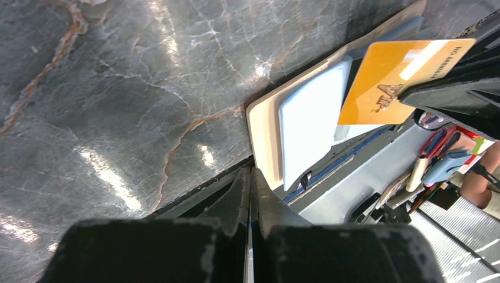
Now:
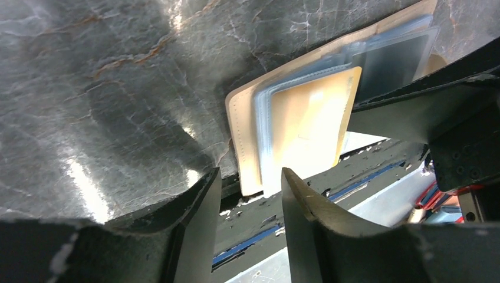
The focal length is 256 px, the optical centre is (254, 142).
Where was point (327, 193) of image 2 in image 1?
[309, 175]
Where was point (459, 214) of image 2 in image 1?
[466, 157]
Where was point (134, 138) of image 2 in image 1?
[43, 203]
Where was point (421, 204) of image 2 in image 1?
[425, 154]
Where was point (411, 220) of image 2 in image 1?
[416, 170]
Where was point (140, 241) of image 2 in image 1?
on the gripper
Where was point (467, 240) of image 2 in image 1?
on the gripper
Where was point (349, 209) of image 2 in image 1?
[340, 181]
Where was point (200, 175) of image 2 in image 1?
[144, 207]
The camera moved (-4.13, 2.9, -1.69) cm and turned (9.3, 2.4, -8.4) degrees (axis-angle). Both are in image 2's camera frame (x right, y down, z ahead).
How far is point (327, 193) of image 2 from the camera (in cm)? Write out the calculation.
In image 1: (309, 175)
Lens distortion: small
Without the rotation = (309, 175) rotated by (-9.3, -2.4, 8.4) degrees = (291, 225)
Disparity in x = 291 − 327 = -36 px
Pixels from centre = 291 − 254 = 37 px
Depth = (focal length × move right − pixels from centre × move ahead) / disparity = (256 × (-4.13) − 37 × (-1.69)) / (-36) = (-1057.28 − (-62.53)) / (-36) = -994.75 / (-36) = 27.6 cm
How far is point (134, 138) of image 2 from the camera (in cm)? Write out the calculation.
In image 1: (43, 203)
Lens distortion: small
Without the rotation = (43, 203) rotated by (-9.3, -2.4, 8.4) degrees = (4, 216)
Disparity in x = 4 − 134 = -130 px
Pixels from centre = 4 − 254 = -250 px
Depth = (focal length × move right − pixels from centre × move ahead) / disparity = (256 × (-4.13) − (-250) × (-1.69)) / (-130) = (-1057.28 − 422.5) / (-130) = -1479.78 / (-130) = 11.4 cm
